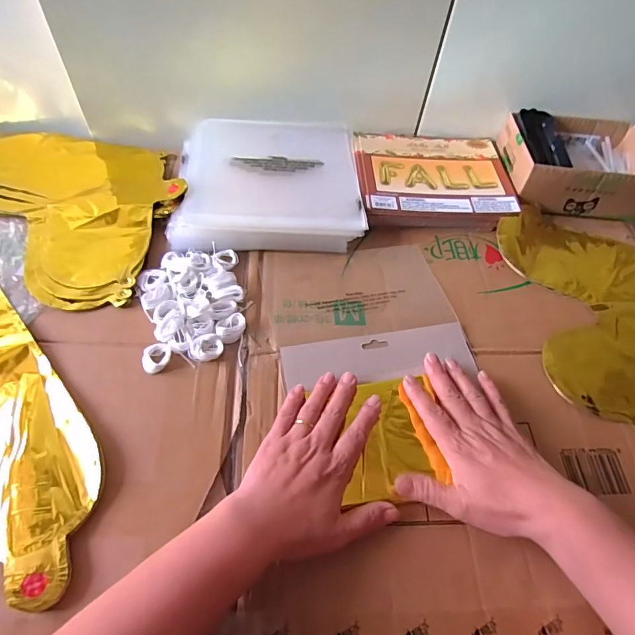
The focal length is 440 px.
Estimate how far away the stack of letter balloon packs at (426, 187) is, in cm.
59.0
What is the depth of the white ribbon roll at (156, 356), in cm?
41.9
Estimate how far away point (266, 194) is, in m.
0.543
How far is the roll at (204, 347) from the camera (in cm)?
42.7
